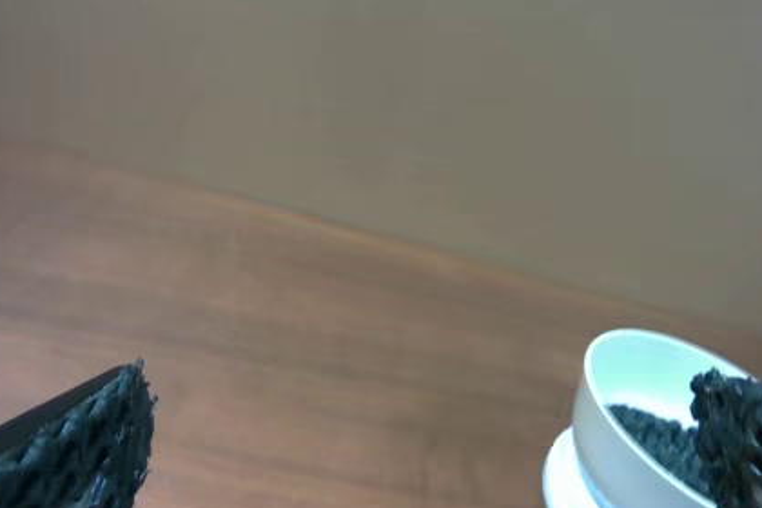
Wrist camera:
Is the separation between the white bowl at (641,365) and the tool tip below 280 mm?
no
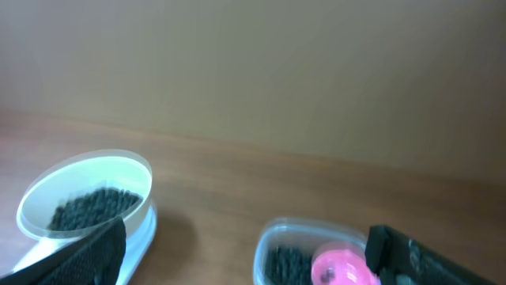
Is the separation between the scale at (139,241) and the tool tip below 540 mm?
yes
